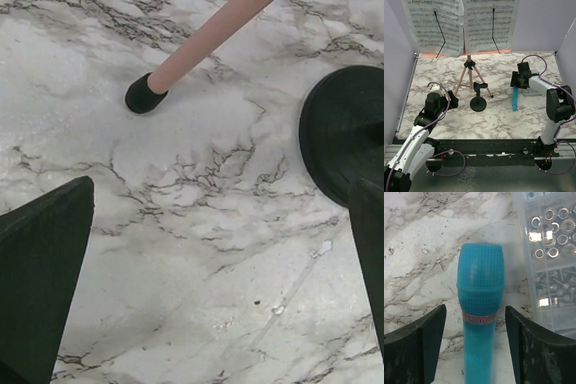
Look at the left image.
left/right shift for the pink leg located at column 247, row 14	right: 1.0 centimeters
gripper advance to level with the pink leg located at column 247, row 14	8.7 centimeters
